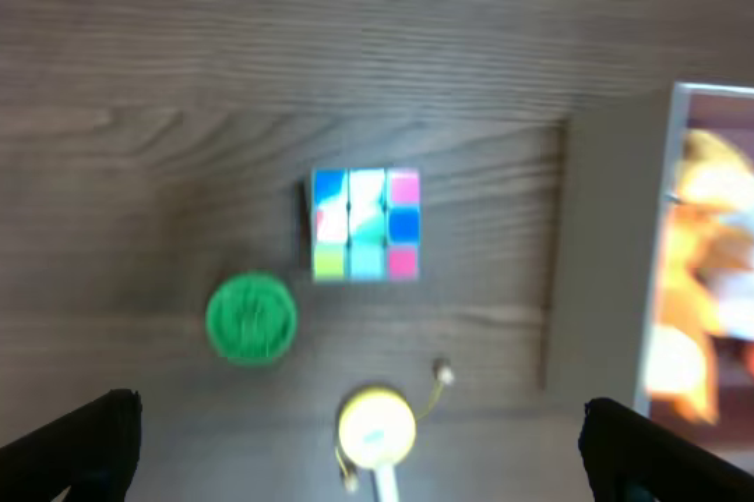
(1) Give me the position of the green round toy, taking the gripper's closed fingertip point as the reference, in millimeters along the camera axes (x right, y down, z forward).
Solution: [-64, -1, 167]
